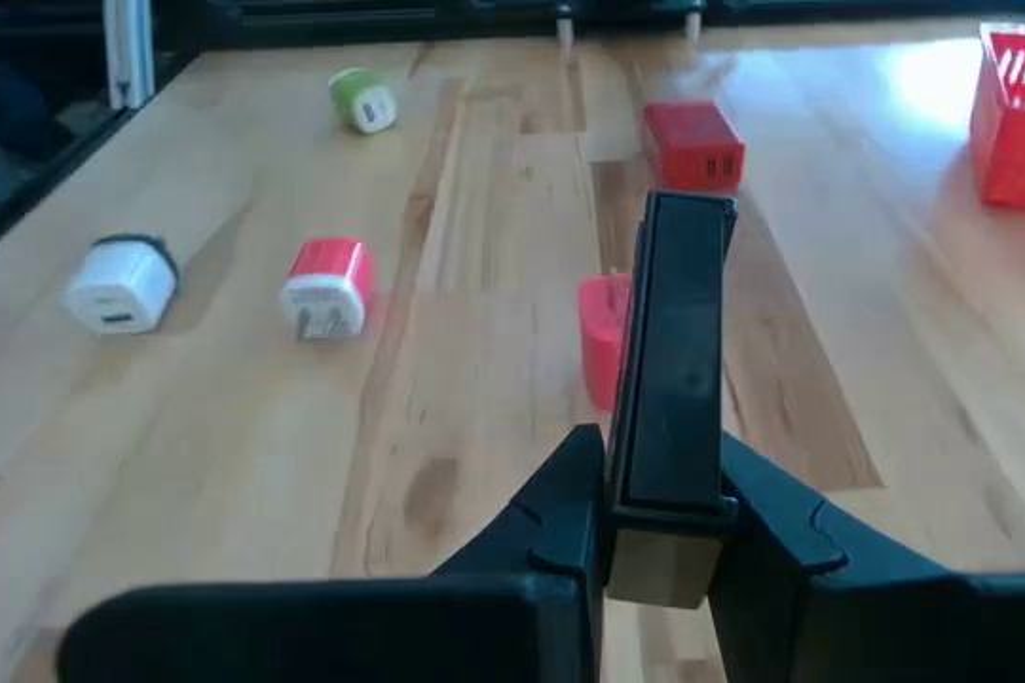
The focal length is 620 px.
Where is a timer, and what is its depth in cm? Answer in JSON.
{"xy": [672, 380], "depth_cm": 8.5}
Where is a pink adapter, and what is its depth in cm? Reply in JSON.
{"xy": [602, 340], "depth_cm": 20.9}
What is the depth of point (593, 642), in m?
0.07
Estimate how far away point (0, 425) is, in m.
0.23
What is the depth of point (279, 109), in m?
0.43
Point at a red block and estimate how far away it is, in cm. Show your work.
Position in the image: (695, 145)
Edges: (655, 147), (745, 147)
Size in the image = 745 - 655 = 90 px
Physical size ~ 4.8 cm
Depth = focal length * physical size / size in the image = 620 * 4.8 / 90 = 33.1 cm
